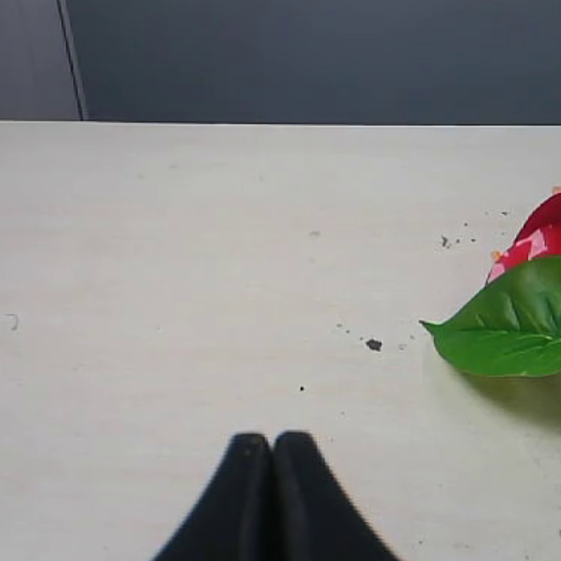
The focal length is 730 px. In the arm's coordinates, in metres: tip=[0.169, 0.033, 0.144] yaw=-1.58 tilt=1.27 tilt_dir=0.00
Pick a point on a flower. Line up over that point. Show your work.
Flower: pixel (549, 231)
Where the gripper would land: below the image
Error right in the image ≈ 0.146 m
Error up in the image ≈ 0.249 m
Image right, in the arm's axes = (cos(yaw), sin(yaw)) = (cos(-1.58), sin(-1.58)) = (-0.009, -1.000)
Image up, in the arm's axes = (-sin(yaw), cos(yaw)) = (1.000, -0.009)
Move = error right × image right + error up × image up = 0.146 × (-0.009, -1.000) + 0.249 × (1.000, -0.009) = (0.248, -0.148) m
Target = tip + move = (0.169, 0.033) + (0.248, -0.148) = (0.417, -0.115) m
Length of the move = √(0.248² + (-0.148)²) = 0.289 m
Lined up already (within 0.02 m)? 0.289 ≥ 0.02, so no
